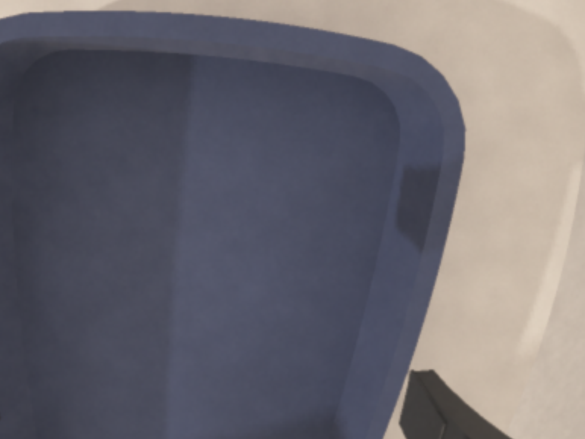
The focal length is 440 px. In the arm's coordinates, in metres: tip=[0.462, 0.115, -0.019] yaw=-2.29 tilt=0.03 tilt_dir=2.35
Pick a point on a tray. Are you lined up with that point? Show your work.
Tray: pixel (193, 270)
Where the gripper would land: (205, 289)
Gap right in the image ≈ -0.004 m
Gap up in the image ≈ 0.008 m
Image right, in the arm's axes = (cos(yaw), sin(yaw)) = (cos(-2.29), sin(-2.29)) = (-0.659, -0.752)
Image up, in the arm's axes = (-sin(yaw), cos(yaw)) = (0.752, -0.659)
Move = gap right × image right + gap up × image up = -0.004 × (-0.659, -0.752) + 0.008 × (0.752, -0.659) = (0.009, -0.002) m
New position = tip + move = (0.462, 0.115) + (0.009, -0.002) = (0.471, 0.113) m
Distance to move = √(0.009² + (-0.002)²) = 0.009 m
Lined up (within 0.02 m)? 0.009 < 0.02, so yes
